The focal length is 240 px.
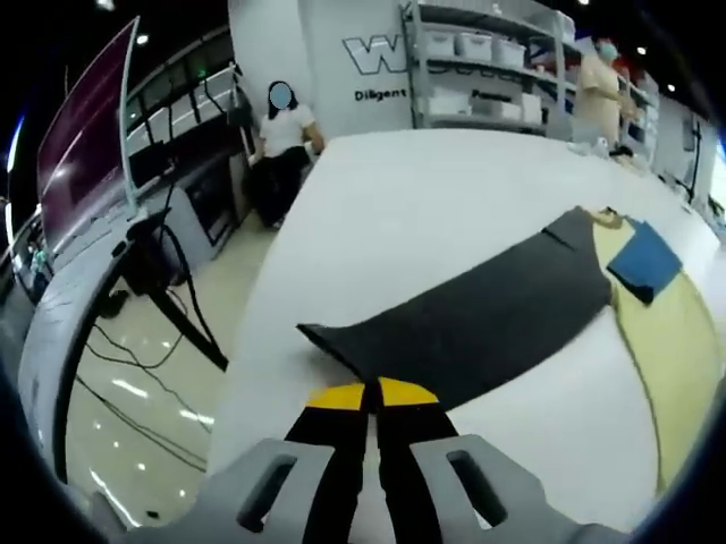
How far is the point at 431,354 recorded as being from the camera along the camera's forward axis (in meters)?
0.163

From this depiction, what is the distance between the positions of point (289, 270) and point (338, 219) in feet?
0.376

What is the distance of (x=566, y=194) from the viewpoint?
343 mm

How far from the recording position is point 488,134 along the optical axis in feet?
2.521

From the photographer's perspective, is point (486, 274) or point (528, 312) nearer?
point (528, 312)

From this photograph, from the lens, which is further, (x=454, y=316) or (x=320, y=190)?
(x=320, y=190)

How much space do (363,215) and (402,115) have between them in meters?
2.396

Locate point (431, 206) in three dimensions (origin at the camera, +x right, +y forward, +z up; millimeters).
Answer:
(93, 336, 95)

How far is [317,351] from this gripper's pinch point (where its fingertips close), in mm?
75

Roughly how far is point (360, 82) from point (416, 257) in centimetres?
249.8

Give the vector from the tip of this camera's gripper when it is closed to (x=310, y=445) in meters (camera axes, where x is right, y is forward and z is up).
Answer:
(-0.015, -0.068, -0.001)

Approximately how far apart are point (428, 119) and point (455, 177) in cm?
169.6

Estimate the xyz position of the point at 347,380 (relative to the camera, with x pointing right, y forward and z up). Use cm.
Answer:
(-1.5, 16.5, -8.0)

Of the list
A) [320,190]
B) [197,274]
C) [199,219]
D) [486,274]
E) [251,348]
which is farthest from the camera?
[197,274]

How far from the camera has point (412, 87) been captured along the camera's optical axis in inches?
75.13

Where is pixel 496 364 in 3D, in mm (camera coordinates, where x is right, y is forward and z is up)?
(93, 148, -67)

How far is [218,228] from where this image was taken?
1698 mm

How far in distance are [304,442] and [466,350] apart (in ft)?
0.447

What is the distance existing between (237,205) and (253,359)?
2170 millimetres

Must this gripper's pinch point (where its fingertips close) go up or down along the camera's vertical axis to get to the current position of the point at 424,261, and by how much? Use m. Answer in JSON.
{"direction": "up", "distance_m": 0.061}

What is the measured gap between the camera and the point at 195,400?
87.0 cm

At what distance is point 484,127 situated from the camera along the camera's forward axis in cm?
207.9

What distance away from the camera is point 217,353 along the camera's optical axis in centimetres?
44.2

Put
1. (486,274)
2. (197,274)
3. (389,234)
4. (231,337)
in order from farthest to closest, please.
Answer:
(197,274) > (231,337) > (389,234) > (486,274)

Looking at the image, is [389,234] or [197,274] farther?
[197,274]

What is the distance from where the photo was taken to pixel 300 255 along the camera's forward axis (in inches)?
11.39

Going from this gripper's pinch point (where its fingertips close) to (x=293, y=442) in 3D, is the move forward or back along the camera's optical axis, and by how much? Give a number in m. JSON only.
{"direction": "back", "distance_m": 0.067}
